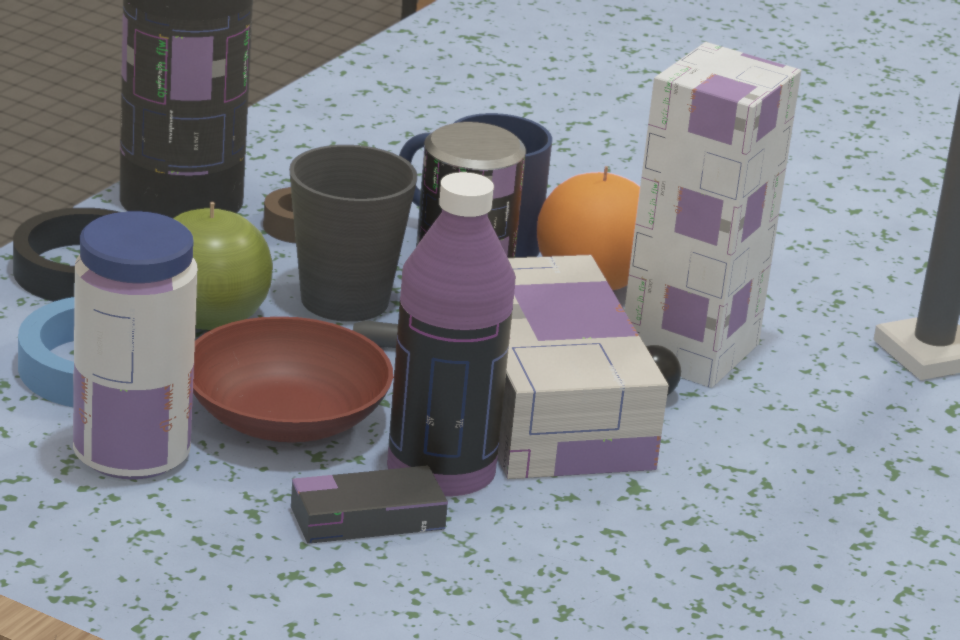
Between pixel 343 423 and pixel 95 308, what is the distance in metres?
0.17

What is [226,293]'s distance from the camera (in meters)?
1.66

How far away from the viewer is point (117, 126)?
3730 mm

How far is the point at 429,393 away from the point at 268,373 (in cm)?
16.3

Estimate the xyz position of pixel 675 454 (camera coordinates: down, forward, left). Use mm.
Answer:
(83, 1617, -120)

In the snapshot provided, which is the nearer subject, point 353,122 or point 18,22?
point 353,122

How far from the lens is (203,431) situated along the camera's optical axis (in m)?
1.59

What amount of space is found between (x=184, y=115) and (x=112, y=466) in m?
0.34

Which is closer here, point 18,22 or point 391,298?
point 391,298

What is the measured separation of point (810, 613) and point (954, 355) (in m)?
0.31

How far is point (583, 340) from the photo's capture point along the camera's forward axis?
5.271 ft

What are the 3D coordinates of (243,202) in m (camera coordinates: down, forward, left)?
(-0.084, 1.868, 0.168)

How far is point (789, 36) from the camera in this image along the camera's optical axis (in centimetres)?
223.0

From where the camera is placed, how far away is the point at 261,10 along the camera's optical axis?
163.35 inches

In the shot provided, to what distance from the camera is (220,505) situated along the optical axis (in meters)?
1.52

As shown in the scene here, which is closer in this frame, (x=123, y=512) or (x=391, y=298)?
(x=123, y=512)

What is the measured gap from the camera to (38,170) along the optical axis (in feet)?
11.77
